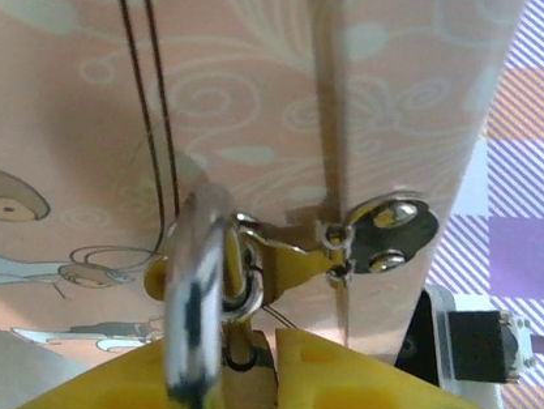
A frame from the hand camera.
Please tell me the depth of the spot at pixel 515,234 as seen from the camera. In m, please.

0.591

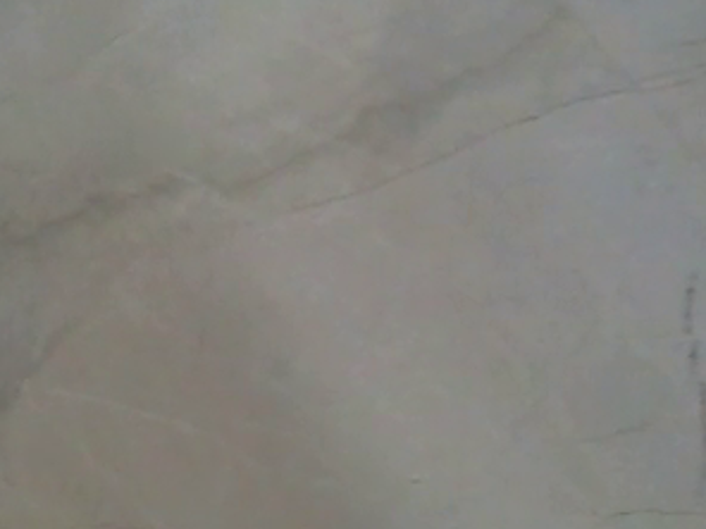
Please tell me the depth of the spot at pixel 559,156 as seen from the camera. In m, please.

0.212

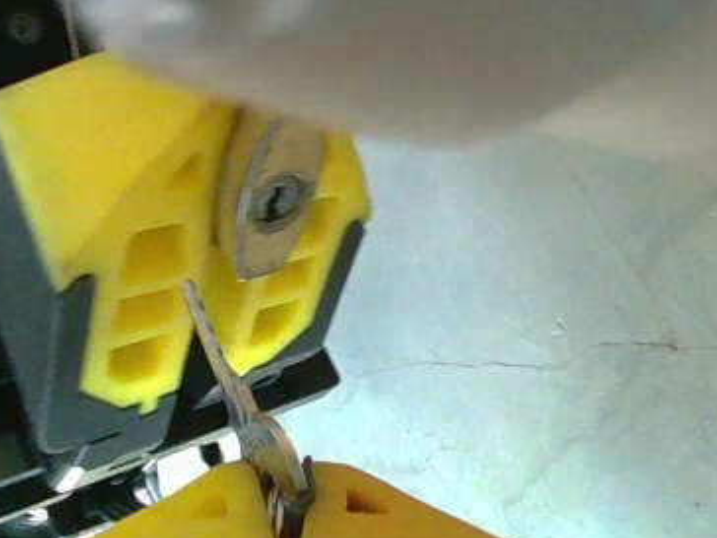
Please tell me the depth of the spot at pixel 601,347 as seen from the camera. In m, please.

0.195

